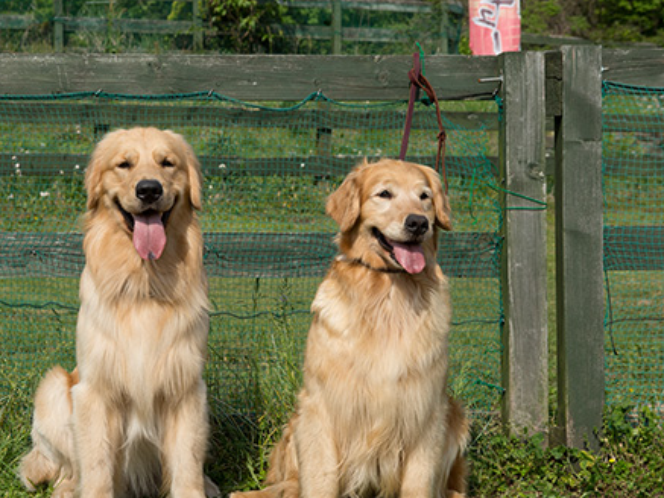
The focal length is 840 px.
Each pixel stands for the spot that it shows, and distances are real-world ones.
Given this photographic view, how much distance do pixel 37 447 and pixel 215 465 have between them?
88 centimetres

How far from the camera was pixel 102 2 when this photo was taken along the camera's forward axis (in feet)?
54.0

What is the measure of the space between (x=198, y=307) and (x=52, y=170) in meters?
3.33

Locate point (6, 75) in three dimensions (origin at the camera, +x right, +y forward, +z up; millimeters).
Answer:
(-1573, 3966, 843)

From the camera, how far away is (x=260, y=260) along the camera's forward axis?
449cm

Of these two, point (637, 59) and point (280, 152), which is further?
point (280, 152)

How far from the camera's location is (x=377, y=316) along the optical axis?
3442mm

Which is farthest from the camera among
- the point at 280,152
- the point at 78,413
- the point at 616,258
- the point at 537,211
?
the point at 280,152

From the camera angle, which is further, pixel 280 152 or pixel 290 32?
pixel 290 32

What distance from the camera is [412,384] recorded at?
3.42 meters

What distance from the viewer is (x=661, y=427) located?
13.6 ft

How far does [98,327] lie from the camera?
3411mm

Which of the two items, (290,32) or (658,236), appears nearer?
(658,236)

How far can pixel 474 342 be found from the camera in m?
5.92

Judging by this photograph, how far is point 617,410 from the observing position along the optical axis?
4.10 meters

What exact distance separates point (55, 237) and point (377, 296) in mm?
2042

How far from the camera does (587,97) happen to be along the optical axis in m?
4.03

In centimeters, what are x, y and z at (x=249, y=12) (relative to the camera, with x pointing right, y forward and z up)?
(-163, 1658, 469)

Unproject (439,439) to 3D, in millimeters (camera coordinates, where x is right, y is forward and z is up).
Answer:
(442, 3514, -786)

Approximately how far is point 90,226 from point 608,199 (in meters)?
7.56

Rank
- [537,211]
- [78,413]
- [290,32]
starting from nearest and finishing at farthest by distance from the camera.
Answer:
[78,413] → [537,211] → [290,32]

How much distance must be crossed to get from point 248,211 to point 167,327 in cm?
322

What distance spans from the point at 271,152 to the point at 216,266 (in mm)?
4346
